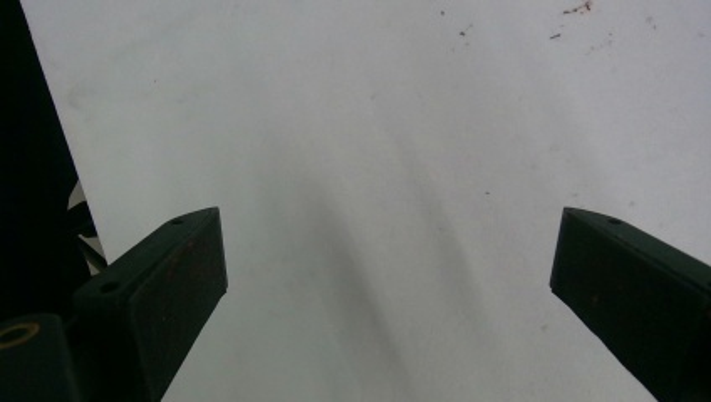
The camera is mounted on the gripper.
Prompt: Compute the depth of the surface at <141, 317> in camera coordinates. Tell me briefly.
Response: About 6.2 centimetres.

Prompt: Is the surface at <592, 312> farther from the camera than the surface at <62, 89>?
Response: no

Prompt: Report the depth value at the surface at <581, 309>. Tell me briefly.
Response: Looks like 8.6 centimetres.

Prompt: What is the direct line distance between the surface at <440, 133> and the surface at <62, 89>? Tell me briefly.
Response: Best guess: 17.9 centimetres.

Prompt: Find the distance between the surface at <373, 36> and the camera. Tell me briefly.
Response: It's 16.7 centimetres away.

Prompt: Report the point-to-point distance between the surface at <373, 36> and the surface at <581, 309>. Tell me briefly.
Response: approx 13.8 centimetres

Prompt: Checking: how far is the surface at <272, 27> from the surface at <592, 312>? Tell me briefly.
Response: It comes to 16.6 centimetres.

